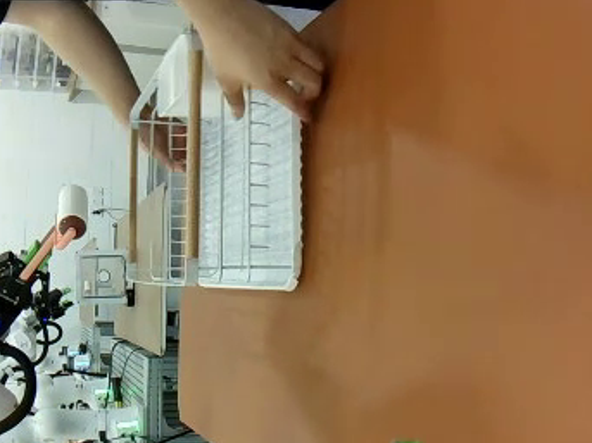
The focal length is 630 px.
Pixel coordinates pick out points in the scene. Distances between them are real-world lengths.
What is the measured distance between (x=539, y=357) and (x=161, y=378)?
1960 millimetres

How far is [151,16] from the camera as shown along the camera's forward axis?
3.096 meters

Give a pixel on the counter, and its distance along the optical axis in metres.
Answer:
[534, 228], 0.432 metres

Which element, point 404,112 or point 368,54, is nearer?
point 404,112

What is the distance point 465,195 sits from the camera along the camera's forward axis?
1.676 ft

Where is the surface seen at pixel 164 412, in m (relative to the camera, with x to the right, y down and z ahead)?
(-0.479, 0.702, 2.186)

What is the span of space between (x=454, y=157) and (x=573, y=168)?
0.142 metres

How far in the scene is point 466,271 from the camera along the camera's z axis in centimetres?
49.9

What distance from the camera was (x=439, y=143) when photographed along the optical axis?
551mm

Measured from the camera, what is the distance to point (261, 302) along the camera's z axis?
37.55 inches

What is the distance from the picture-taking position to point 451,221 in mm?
524

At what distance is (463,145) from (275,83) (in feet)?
0.894

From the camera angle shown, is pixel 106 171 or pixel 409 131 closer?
pixel 409 131

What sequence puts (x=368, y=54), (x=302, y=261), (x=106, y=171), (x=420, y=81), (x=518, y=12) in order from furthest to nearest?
(x=106, y=171) > (x=302, y=261) > (x=368, y=54) > (x=420, y=81) > (x=518, y=12)

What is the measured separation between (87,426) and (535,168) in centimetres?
273.3

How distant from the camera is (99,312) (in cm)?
291.9

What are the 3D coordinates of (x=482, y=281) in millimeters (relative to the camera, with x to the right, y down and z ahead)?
(148, 45, 479)

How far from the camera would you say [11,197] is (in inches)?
117.59

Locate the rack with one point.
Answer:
(249,176)
